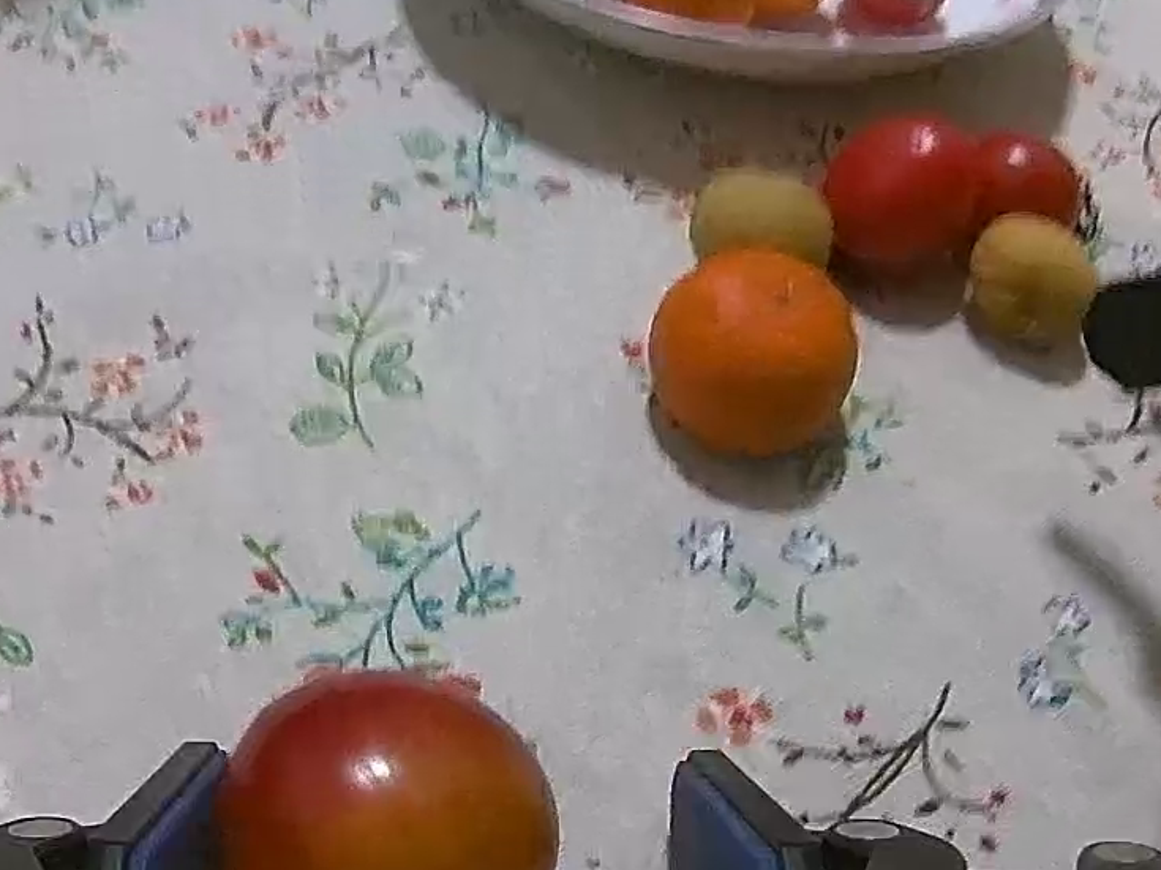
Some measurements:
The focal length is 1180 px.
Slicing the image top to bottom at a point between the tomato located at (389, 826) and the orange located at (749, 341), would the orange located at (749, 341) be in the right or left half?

right

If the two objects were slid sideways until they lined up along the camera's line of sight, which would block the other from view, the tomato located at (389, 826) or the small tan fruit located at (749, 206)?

the tomato

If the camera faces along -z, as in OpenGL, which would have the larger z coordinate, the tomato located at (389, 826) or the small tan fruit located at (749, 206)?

the tomato

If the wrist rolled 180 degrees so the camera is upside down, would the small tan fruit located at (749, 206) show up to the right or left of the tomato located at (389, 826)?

left

